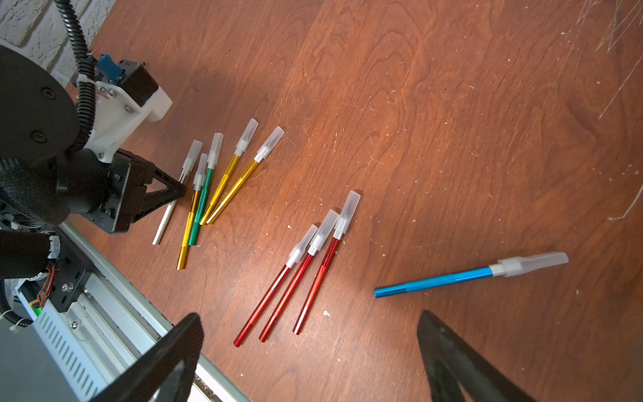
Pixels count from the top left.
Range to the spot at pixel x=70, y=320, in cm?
30.4 centimeters
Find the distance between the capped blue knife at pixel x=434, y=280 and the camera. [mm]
190 millimeters
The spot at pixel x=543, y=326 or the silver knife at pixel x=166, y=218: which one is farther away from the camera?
the silver knife at pixel x=166, y=218
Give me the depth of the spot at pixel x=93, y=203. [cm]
20.5 centimeters
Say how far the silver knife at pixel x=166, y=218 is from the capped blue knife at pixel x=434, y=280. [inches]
12.4 inches
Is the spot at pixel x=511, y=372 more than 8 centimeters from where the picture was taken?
yes
